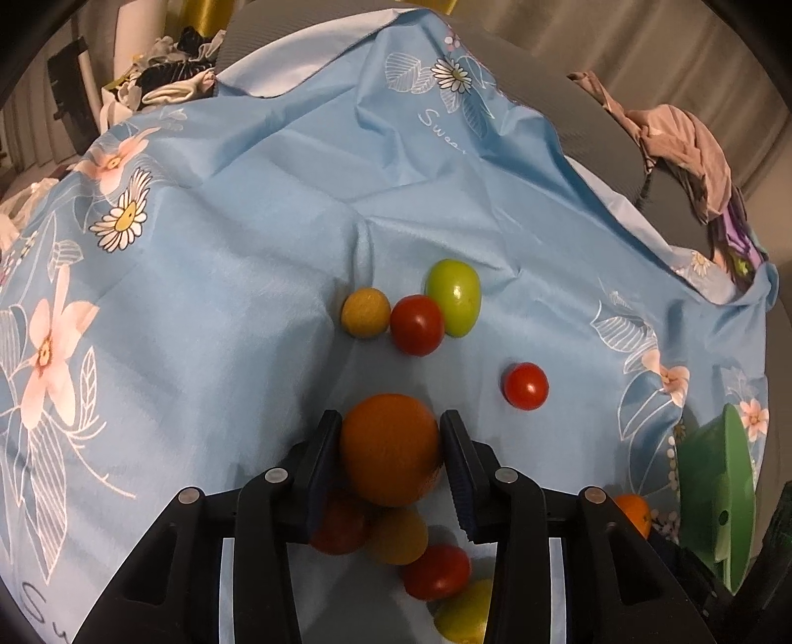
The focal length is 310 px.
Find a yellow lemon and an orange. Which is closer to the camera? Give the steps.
Yellow lemon: pixel (367, 309), depth ≈ 14.7 cm
Orange: pixel (391, 461), depth ≈ 9.5 cm
Depths: 9.5 < 14.7
Answer: orange
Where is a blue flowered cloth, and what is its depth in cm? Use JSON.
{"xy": [174, 287], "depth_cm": 13.0}
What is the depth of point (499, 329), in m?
0.20
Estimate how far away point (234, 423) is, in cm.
11.3
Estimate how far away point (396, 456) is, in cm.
9.6
